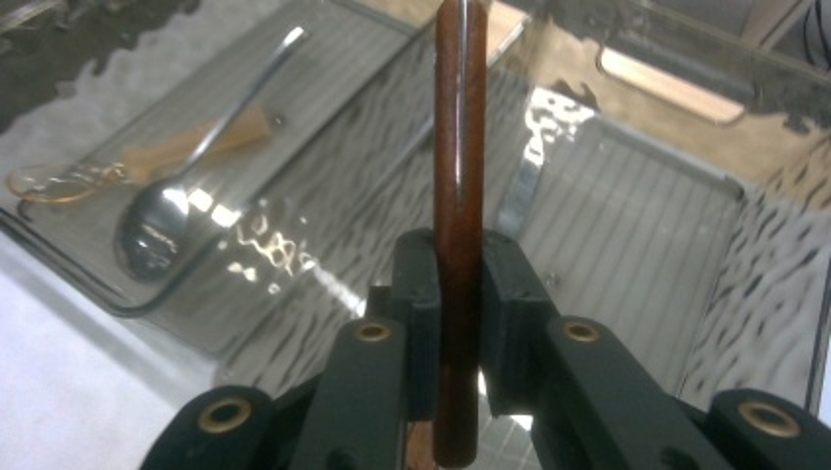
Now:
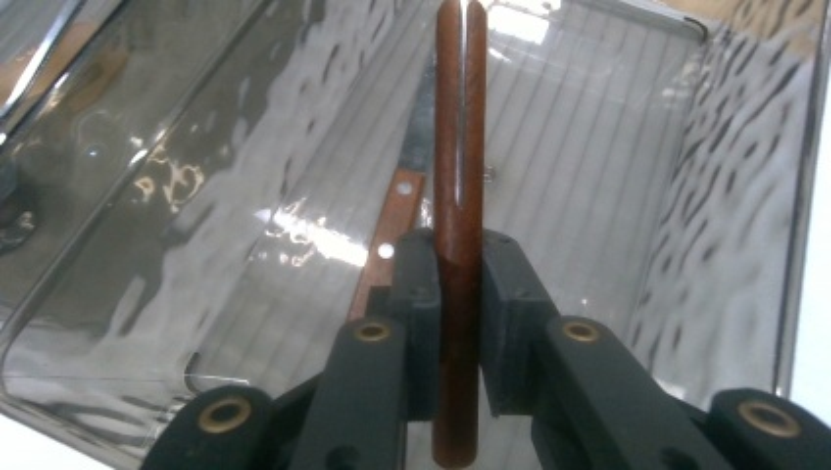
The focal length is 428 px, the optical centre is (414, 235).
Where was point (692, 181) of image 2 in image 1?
[727, 317]
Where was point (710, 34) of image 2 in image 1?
[746, 194]
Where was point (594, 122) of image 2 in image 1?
[645, 250]
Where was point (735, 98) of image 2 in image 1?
[767, 258]
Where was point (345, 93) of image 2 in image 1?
hidden
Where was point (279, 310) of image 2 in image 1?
hidden
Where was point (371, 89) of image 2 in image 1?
hidden
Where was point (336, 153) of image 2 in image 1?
hidden
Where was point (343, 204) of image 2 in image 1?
hidden
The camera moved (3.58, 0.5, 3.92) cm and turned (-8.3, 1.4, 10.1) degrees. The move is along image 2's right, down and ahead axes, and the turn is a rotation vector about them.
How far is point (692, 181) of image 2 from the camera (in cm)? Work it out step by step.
In image 1: (727, 317)
Lens distortion: small
Without the rotation = (727, 317) rotated by (8.3, -1.4, -10.1) degrees = (713, 200)
Parallax in x = 713 - 692 = 21 px
Pixels from centre = 713 - 414 = 299 px
Depth = (focal length * move right - pixels from centre * move ahead) / parallax = (428 * 3.58 - 299 * 3.92) / 21 = (1532.24 - 1172.08) / 21 = 360.16 / 21 = 17.2 cm
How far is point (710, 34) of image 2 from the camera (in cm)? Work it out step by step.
In image 1: (746, 194)
Lens distortion: small
Without the rotation = (746, 194) rotated by (8.3, -1.4, -10.1) degrees = (723, 73)
Parallax in y = 73 - 34 = 39 px
Pixels from centre = 73 - 235 = -162 px
Depth = (focal length * move down - pixels from centre * move ahead) / parallax = (428 * 0.5 - (-162) * 3.92) / 39 = (214 - (-635.04)) / 39 = 849.04 / 39 = 21.8 cm
